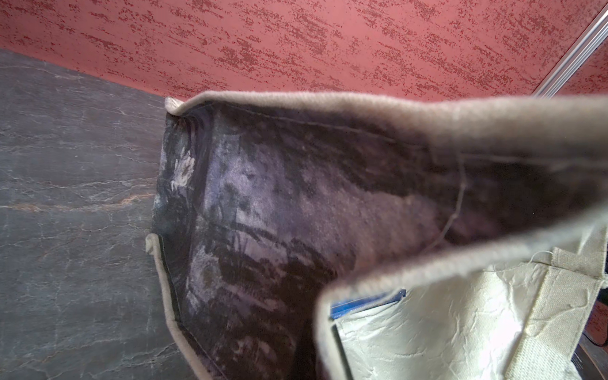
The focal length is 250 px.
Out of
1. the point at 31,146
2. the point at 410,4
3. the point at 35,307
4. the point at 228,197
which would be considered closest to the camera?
the point at 228,197

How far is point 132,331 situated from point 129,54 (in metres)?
0.470

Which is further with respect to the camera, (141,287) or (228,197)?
(141,287)

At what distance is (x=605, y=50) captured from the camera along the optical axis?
1.810 ft

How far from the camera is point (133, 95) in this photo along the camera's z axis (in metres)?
0.467

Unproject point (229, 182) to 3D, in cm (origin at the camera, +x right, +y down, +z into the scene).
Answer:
(-4.1, -0.4, 14.1)

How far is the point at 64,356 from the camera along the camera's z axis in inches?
7.48

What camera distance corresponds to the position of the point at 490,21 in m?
0.517

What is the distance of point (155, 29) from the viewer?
18.08 inches

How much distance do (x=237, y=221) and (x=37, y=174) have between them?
0.295 meters

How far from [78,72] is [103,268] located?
1.302ft

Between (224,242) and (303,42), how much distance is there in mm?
462

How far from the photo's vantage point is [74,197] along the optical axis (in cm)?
28.3

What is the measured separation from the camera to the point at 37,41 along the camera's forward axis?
45.0cm

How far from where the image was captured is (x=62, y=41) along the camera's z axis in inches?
17.89

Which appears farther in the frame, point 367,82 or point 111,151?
point 367,82

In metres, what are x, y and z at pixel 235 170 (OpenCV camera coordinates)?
(-0.037, -0.010, 0.136)

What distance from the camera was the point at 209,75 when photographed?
51.5cm

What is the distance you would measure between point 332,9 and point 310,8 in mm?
43

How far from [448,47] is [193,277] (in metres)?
0.652

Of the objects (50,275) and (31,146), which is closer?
(50,275)

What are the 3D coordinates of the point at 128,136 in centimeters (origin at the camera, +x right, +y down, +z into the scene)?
(-26.1, -7.5, 38.6)

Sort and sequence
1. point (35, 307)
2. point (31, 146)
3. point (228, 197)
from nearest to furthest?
point (228, 197)
point (35, 307)
point (31, 146)
